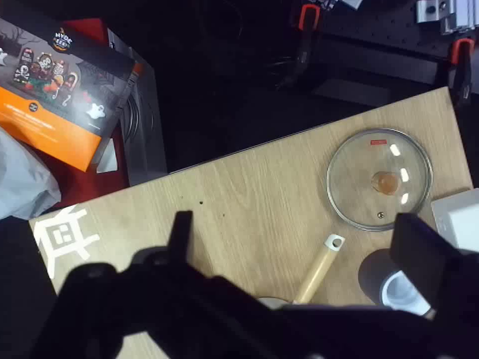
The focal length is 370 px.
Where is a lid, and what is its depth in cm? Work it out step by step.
Position in the image: (379, 171)
Edge pixels: (334, 207), (423, 149)
Span in pixels = sqrt((423 - 334)^2 + (207 - 149)^2) = 106 px
Physical span ≈ 17.4 cm
Distance = focal length * physical span / span in pixels = 370 * 17.4 / 106 = 60.7 cm
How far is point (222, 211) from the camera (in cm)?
63.6
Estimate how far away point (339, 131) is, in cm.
61.5
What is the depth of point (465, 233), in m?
0.558
